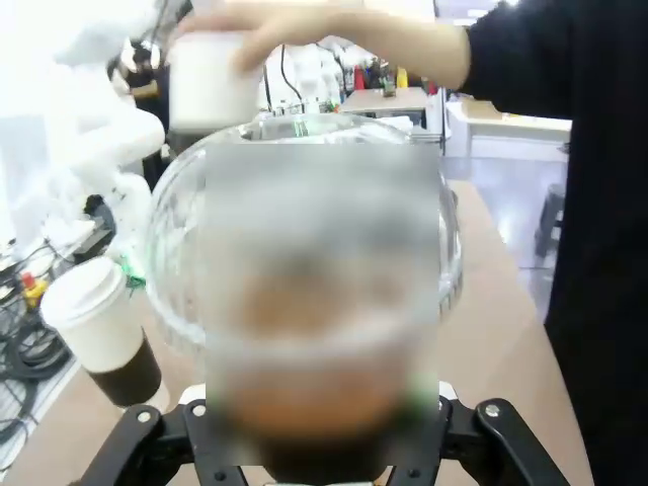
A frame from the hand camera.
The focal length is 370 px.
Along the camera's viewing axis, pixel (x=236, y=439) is 85 millimetres out.
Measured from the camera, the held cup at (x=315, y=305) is 83 millimetres away.
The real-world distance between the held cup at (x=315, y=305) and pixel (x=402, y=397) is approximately 33 millimetres.
